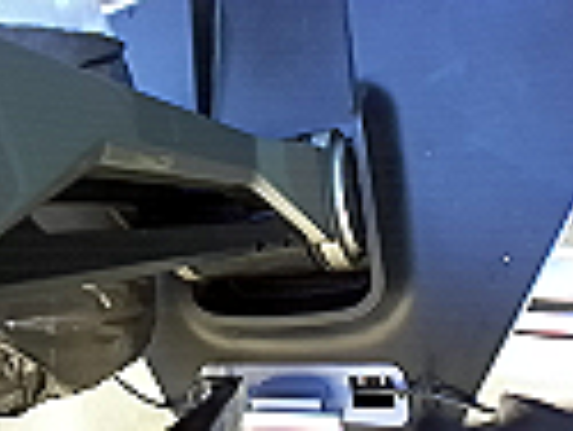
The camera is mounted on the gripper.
**Camera distance of point (497, 71)?
(A) 88.4 centimetres
(B) 56.6 centimetres
(C) 23.2 centimetres
(D) 36.3 centimetres**
D

**Determine whether point (2, 112) is positioned at a distance of less than 26 centimetres from the camera.
(A) No
(B) Yes**
B

**What depth does the camera see point (291, 71) at?
(A) 171.5 centimetres
(B) 72.0 centimetres
(C) 46.7 centimetres
(D) 111.1 centimetres**
C

**Need depth of point (511, 318) from the camera.
(A) 49.2 centimetres
(B) 34.9 centimetres
(C) 24.7 centimetres**
B

